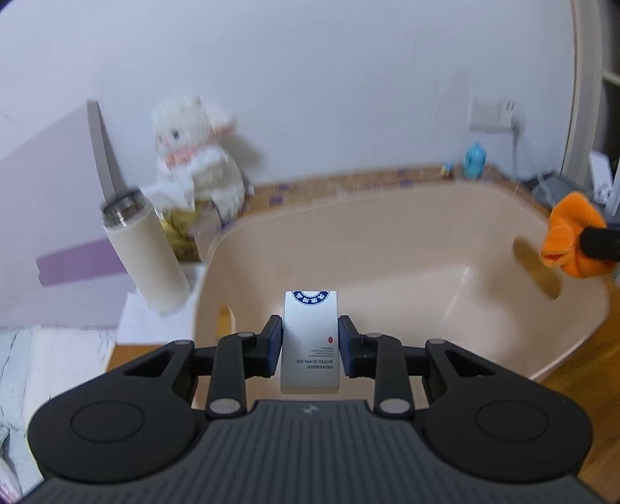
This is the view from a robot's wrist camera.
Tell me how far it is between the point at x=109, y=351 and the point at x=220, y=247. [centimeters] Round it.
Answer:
62 cm
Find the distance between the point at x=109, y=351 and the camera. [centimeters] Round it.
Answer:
58 cm
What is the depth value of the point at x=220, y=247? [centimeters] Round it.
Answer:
24 cm
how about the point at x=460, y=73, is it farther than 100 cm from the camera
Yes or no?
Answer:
no
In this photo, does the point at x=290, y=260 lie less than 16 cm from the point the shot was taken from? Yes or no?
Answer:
no
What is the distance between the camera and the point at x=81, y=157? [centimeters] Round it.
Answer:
43 cm
